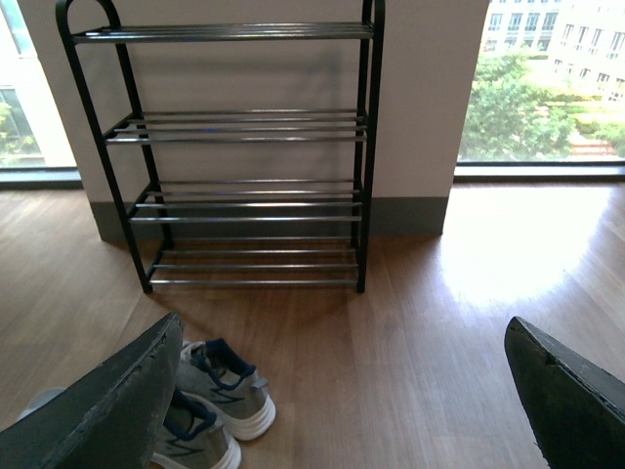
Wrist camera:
Question: how much further back is point (49, 142) compared to point (115, 253)
A rough figure will do. Tell me briefly.
Answer: With point (115, 253) set to zero depth, point (49, 142) sits at 33 cm.

Question: Tell me how far it is between point (49, 142) and point (191, 412). A rough figure will do. Tell me briefly.
Answer: The distance from point (49, 142) to point (191, 412) is 128 cm.

Question: Would point (89, 223) be farther from the viewpoint than point (442, 318)? Return a boolean.
Answer: true

